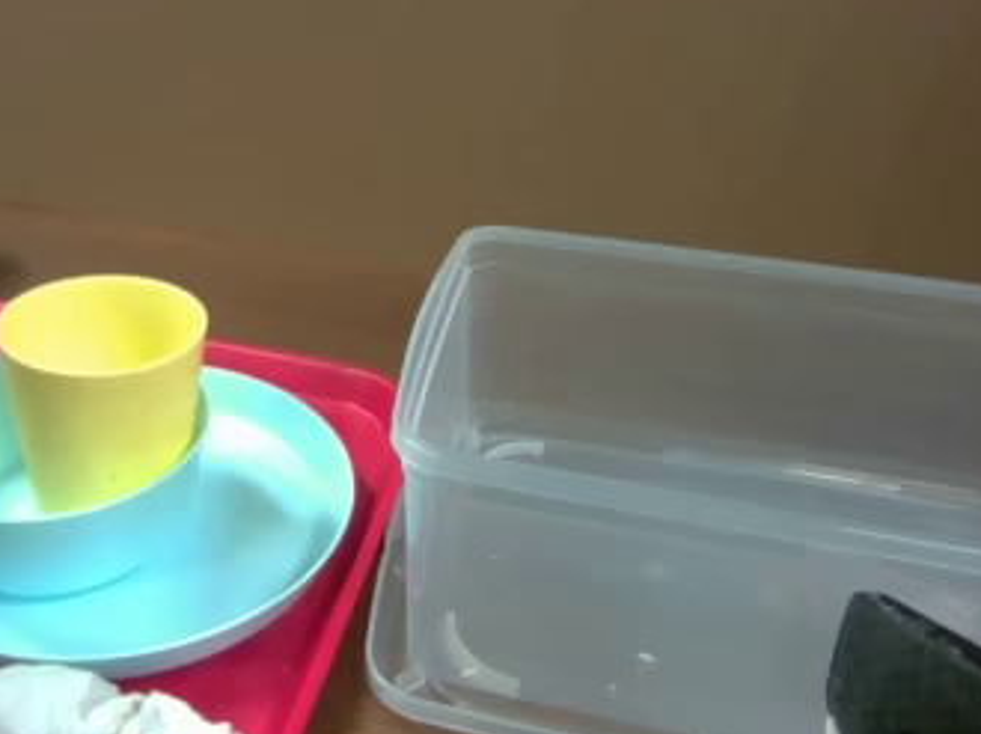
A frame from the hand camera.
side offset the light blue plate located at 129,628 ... left by 8.4 centimetres
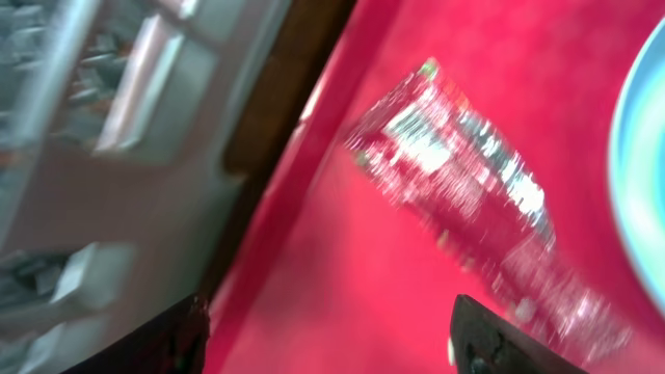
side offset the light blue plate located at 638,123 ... right by 12.2 centimetres
